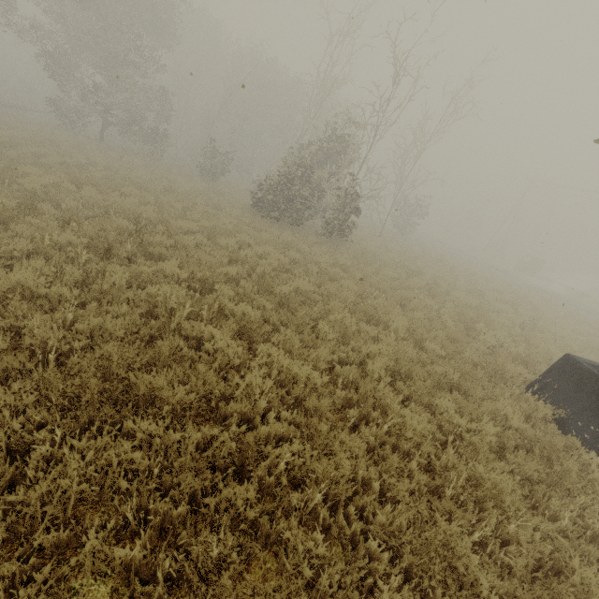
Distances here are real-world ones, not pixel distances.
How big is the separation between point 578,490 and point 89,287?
8.39 m

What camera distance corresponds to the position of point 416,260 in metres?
19.7

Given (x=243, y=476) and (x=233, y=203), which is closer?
(x=243, y=476)

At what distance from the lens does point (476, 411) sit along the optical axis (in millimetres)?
5297

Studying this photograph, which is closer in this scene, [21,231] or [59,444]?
[59,444]

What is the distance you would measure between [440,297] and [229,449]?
38.7ft

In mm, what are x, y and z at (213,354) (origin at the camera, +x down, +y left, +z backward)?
(895, 1400, -4895)

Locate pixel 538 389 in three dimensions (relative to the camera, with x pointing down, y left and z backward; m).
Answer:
(2.09, -5.54, -6.93)

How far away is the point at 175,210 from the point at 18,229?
6.84 m

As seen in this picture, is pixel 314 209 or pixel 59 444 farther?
pixel 314 209

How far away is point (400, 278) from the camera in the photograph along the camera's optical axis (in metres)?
14.1

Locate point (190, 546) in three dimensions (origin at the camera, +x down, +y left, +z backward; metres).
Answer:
(2.16, 0.95, -2.62)

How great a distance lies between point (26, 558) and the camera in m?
2.33

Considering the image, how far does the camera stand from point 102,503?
284 centimetres

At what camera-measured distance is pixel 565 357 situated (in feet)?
22.0

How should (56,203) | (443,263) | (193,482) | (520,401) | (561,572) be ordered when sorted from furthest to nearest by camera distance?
(443,263) → (56,203) → (520,401) → (561,572) → (193,482)

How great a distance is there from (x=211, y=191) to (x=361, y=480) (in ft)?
61.5

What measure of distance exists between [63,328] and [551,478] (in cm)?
772

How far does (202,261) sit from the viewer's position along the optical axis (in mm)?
7777

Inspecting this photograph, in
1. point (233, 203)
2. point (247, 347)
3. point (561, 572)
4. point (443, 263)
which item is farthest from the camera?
point (443, 263)

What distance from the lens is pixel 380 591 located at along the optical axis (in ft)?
8.58

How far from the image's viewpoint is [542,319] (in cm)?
1473
